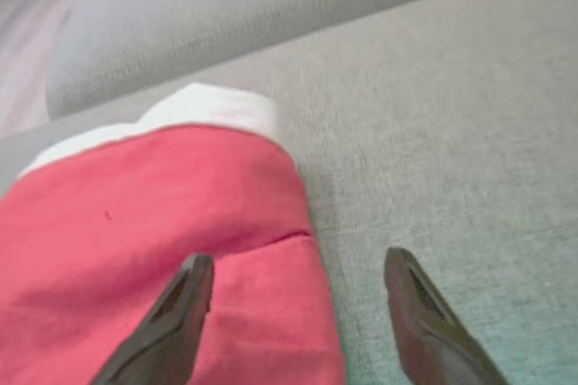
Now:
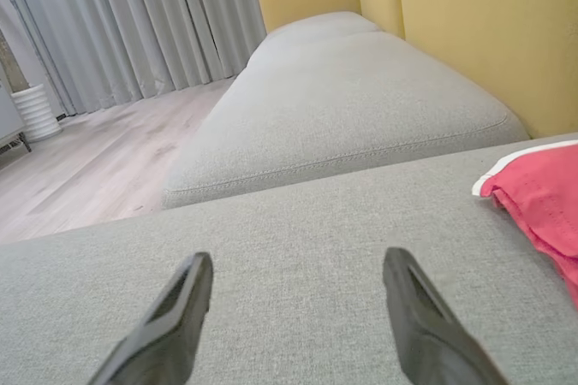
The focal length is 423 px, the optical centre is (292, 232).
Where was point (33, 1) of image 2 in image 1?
out of view
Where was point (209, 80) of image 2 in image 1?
out of view
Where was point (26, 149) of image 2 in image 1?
out of view
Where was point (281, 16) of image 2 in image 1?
out of view
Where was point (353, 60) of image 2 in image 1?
out of view
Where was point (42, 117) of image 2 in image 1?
out of view
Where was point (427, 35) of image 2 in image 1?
out of view
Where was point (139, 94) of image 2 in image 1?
out of view
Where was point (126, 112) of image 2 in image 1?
out of view
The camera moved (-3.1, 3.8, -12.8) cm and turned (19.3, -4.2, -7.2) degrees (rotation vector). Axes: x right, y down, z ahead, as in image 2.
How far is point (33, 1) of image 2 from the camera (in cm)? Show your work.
Same point in image 1: out of view, so can't triangulate
Estimated depth ≈ 333.4 cm
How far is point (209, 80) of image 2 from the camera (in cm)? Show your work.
Same point in image 1: out of view, so can't triangulate
Estimated depth ≈ 363.8 cm
